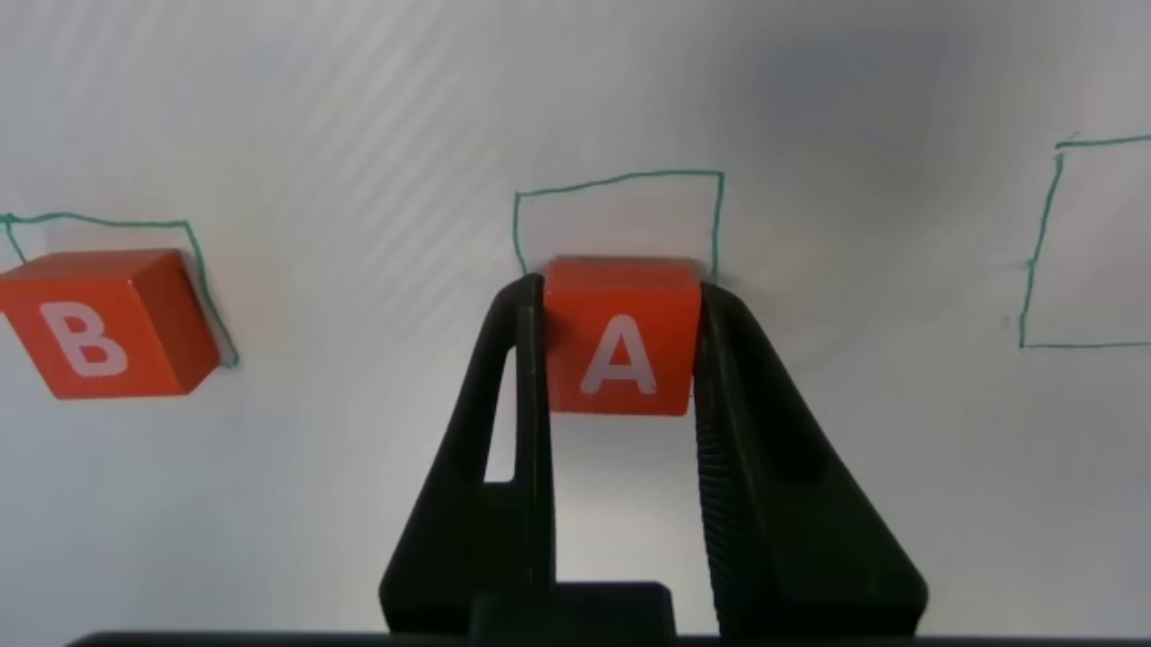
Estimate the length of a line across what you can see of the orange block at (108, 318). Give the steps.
Actual size ≈ 3.1 cm
Edge pixels: (106, 253), (112, 396)
Apparent size = √((112 − 106)² + (396 − 253)²) = 143 px
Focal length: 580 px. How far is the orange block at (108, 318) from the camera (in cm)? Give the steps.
Distance from the camera = focal length × actual size ÷ apparent size = 580 × 3.1 ÷ 143 = 12.6 cm
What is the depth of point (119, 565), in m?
0.174
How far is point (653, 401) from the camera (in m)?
0.119
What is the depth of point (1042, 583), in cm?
17.0
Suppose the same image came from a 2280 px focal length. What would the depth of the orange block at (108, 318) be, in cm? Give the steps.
Distance from the camera = focal length × actual size ÷ apparent size = 2280 × 3.1 ÷ 143 = 49.4 cm
